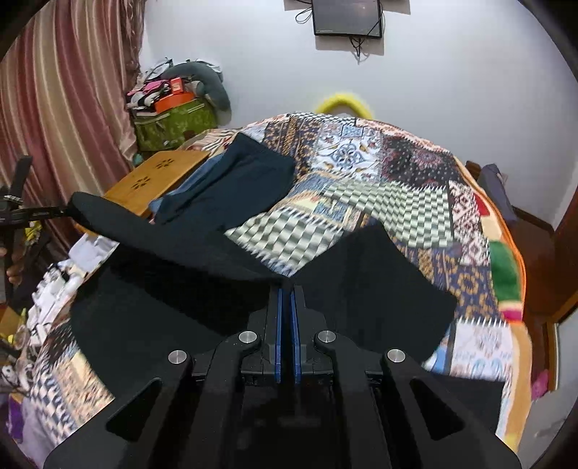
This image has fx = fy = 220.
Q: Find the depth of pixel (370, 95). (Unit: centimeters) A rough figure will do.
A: That's 110 centimeters.
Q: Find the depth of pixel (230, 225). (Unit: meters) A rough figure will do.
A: That's 0.39 meters.
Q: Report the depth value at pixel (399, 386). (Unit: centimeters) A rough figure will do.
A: Roughly 5 centimeters.
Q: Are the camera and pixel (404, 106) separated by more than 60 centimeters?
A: Yep
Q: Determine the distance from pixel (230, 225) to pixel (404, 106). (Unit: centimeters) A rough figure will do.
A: Around 134 centimeters.
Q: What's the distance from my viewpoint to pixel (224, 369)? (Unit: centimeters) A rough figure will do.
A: About 6 centimeters.
